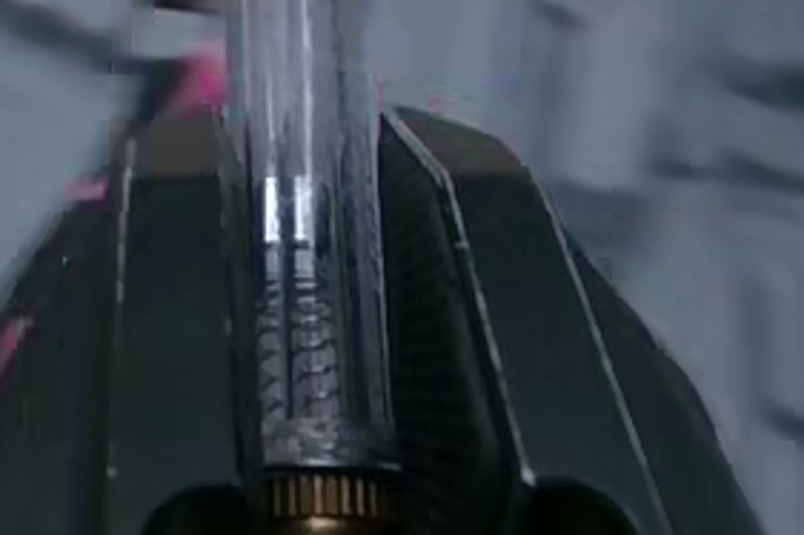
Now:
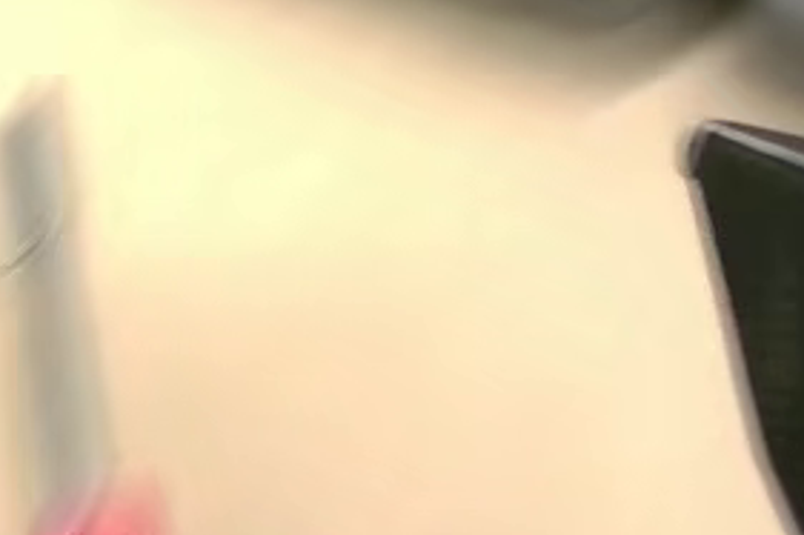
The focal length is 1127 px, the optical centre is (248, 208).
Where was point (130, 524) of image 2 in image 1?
out of view
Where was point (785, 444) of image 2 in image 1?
on the gripper
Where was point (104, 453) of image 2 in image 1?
out of view
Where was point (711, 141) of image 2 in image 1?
on the gripper
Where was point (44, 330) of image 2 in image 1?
out of view
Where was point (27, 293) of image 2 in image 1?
out of view
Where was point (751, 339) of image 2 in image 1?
on the gripper
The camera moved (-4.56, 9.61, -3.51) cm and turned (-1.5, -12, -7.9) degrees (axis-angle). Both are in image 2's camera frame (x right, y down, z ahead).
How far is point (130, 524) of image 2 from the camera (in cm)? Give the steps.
Match in image 1: out of view, so can't triangulate
Depth by eye ≈ 17.9 cm
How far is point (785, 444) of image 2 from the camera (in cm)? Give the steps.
Match in image 1: it moves with the camera, so can't triangulate
Depth by eye ≈ 8.4 cm
